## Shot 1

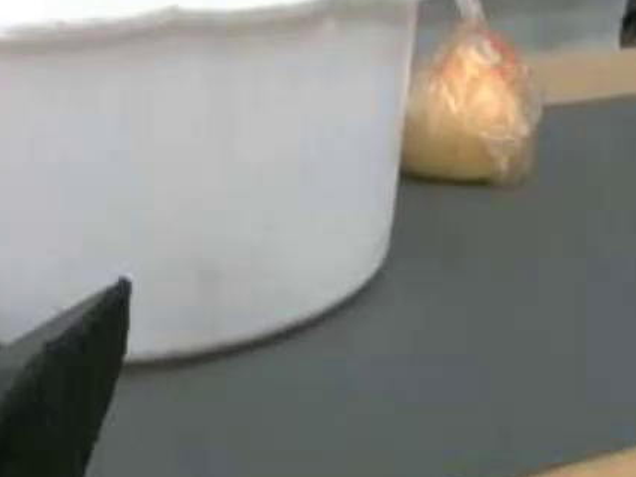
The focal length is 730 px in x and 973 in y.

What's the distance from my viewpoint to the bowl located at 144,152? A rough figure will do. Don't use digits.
Twenty-four centimetres
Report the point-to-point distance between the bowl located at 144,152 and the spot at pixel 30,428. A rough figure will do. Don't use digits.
Fifteen centimetres
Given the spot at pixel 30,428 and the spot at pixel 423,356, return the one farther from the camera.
The spot at pixel 423,356
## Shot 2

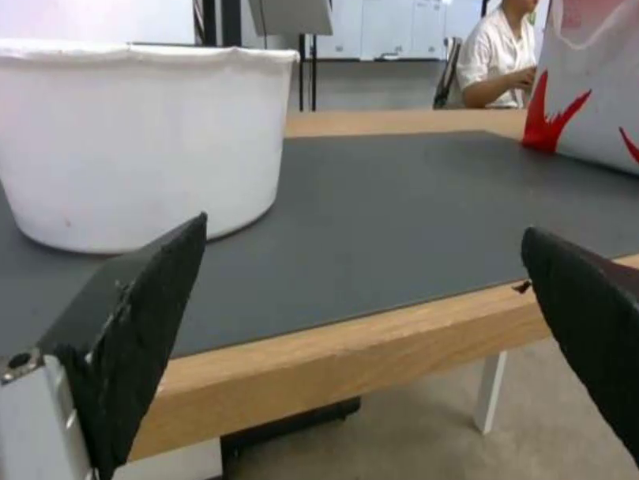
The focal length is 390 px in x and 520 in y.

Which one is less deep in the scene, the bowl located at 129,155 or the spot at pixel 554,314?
The spot at pixel 554,314
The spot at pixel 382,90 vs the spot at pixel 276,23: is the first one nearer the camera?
No
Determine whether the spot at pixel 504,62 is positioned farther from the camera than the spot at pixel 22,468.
Yes
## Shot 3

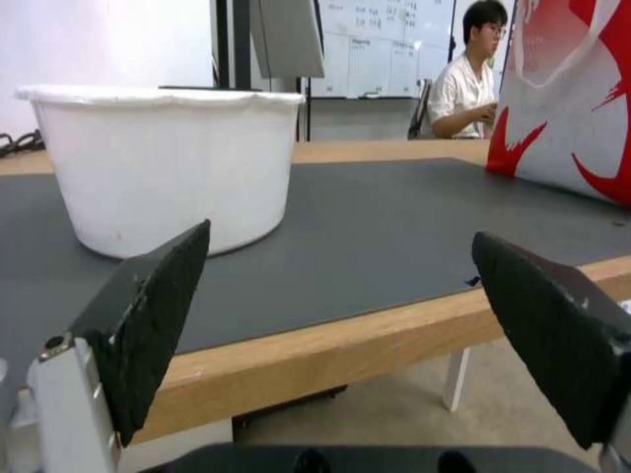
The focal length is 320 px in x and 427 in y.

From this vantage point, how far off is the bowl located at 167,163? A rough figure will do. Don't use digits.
Twenty-two centimetres
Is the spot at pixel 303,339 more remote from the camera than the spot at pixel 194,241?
Yes
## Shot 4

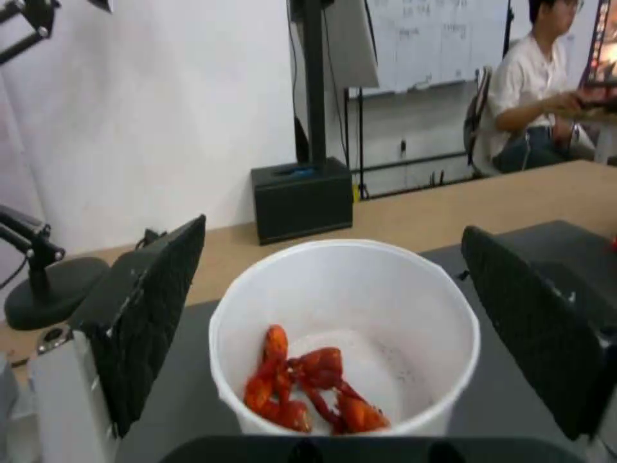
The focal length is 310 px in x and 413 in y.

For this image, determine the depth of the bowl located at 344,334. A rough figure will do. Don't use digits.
Thirty-eight centimetres
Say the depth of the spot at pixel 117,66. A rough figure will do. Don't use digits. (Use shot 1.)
Twenty-three centimetres
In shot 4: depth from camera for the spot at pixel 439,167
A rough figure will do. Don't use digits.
Three hundred twenty-one centimetres
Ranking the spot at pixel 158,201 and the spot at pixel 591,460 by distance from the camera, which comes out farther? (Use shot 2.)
The spot at pixel 591,460
